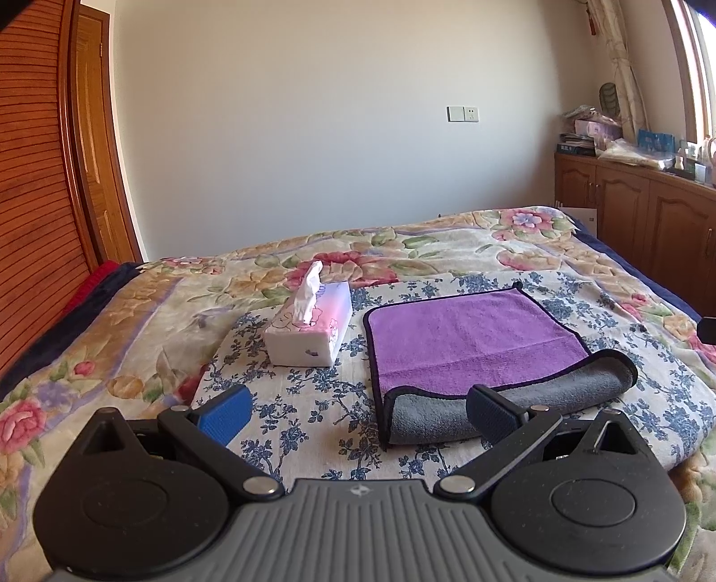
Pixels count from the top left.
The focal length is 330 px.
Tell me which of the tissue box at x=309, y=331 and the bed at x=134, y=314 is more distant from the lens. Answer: The bed.
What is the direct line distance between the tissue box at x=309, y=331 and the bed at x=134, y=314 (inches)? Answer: Roughly 19.0 in.
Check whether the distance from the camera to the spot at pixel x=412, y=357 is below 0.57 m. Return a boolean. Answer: True
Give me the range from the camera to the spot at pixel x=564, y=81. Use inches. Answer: Roughly 52.5 in.
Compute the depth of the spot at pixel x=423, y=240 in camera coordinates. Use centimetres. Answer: Roughly 91.1 cm.
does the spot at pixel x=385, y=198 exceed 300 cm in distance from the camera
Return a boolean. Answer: False
